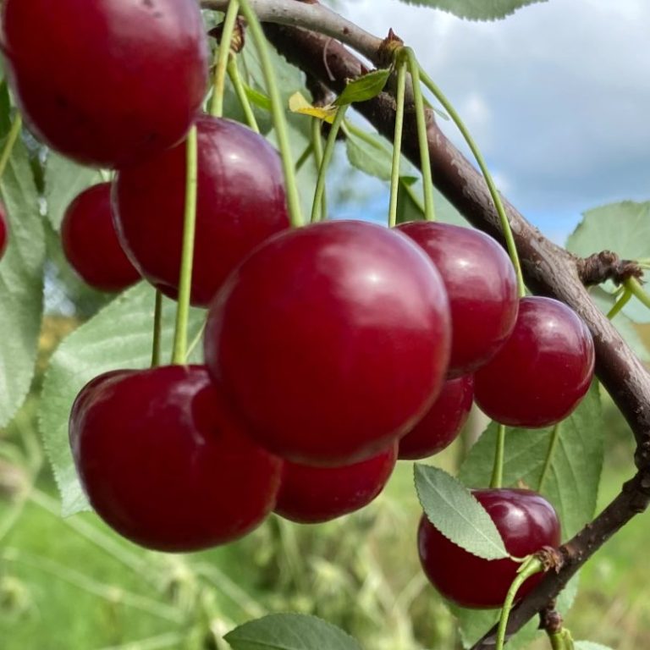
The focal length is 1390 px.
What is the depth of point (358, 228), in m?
0.129
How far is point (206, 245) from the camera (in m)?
0.144
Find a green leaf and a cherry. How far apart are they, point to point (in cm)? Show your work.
Green leaf: pixel (96, 359), depth: about 23.1 cm
Cherry: pixel (330, 341), depth: about 12.4 cm
Offset in the image plane: about 3.9 cm
Depth offset = 23.1 - 12.4 = 10.7 cm
Total distance = sqrt(offset in the image plane^2 + depth offset^2) = sqrt(3.9^2 + 10.7^2) = 11.4 cm
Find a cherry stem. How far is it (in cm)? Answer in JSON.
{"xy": [187, 250], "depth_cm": 13.8}
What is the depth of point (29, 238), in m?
0.241
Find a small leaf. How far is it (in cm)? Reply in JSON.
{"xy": [458, 513], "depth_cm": 18.5}
